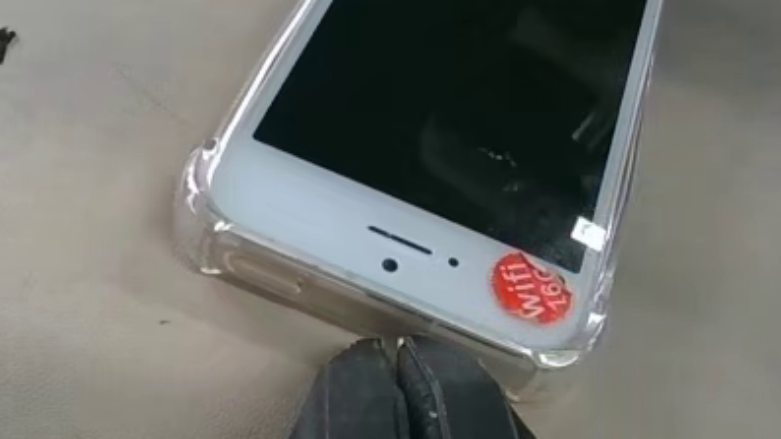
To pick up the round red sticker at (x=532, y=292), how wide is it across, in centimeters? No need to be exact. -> 1 centimeter or so.
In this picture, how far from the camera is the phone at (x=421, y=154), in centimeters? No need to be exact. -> I'd estimate 11 centimeters.
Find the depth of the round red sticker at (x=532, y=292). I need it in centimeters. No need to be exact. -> Roughly 11 centimeters from the viewpoint.
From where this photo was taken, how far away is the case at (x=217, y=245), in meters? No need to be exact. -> Around 0.10 meters.
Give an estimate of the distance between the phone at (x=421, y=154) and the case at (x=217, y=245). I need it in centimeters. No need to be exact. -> Approximately 3 centimeters.
